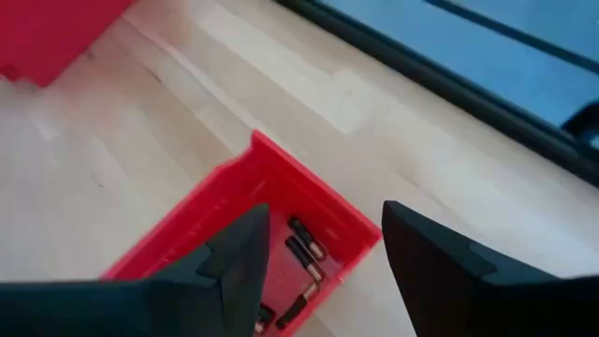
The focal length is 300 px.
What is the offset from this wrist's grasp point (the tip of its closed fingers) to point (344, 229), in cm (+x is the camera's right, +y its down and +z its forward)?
(1.9, 2.2, 8.9)

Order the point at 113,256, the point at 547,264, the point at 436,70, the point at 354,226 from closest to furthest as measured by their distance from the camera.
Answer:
the point at 354,226, the point at 547,264, the point at 113,256, the point at 436,70

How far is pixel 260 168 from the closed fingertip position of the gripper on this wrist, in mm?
135

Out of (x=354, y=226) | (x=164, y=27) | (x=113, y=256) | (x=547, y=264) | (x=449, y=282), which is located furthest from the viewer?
(x=164, y=27)

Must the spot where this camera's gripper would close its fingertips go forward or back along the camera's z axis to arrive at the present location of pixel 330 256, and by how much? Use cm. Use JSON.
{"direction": "forward", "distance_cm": 14.8}

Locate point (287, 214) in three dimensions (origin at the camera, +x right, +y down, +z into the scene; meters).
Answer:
(-0.011, 0.042, 0.277)

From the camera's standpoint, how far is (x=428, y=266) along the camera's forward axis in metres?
0.078

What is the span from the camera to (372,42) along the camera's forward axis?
0.346m

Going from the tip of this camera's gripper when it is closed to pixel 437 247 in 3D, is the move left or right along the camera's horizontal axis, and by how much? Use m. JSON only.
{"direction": "right", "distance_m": 0.023}

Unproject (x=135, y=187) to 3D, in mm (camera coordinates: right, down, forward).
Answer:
(-170, 20, 314)

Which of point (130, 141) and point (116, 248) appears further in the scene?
point (130, 141)

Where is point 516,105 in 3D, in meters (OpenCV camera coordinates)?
(0.209, -0.061, 0.292)

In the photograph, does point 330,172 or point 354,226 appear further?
point 330,172

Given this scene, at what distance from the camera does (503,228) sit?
0.251 m

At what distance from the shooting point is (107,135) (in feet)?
1.152

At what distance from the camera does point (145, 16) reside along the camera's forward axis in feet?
1.471

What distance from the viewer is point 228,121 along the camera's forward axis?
1.111 feet

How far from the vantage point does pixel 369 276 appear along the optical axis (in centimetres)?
24.8

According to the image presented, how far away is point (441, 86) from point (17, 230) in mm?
457

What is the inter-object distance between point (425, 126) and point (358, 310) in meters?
0.184

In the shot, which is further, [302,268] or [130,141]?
[130,141]

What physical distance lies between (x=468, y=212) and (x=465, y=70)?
0.535 ft

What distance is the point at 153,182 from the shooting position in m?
0.314

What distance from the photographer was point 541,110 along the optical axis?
291 millimetres

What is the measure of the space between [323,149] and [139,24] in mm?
345

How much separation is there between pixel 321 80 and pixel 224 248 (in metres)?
0.304

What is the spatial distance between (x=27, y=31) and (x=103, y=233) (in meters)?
0.287
